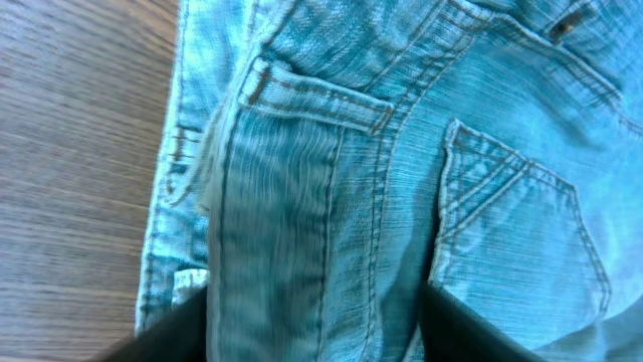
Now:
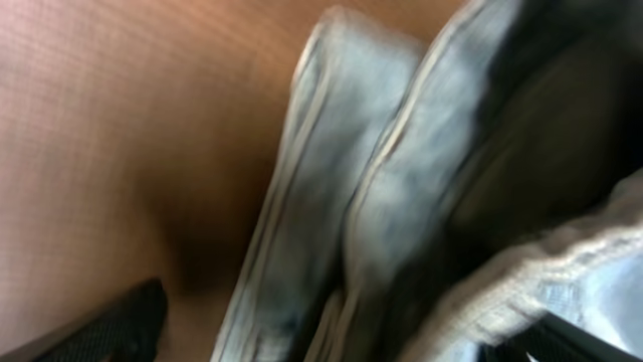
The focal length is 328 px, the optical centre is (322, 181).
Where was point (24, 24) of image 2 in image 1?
out of view
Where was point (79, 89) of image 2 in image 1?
out of view
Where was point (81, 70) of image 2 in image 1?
out of view
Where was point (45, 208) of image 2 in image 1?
out of view
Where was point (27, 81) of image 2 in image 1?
out of view
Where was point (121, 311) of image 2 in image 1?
on the gripper
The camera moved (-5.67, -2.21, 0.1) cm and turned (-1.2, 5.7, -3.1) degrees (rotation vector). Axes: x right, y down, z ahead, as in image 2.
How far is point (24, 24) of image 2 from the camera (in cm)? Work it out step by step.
Same point in image 1: out of view, so can't triangulate
Depth by eye ≈ 7.4 cm
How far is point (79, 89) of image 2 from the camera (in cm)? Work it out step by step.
Same point in image 1: out of view, so can't triangulate
Depth by eye ≈ 8.2 cm
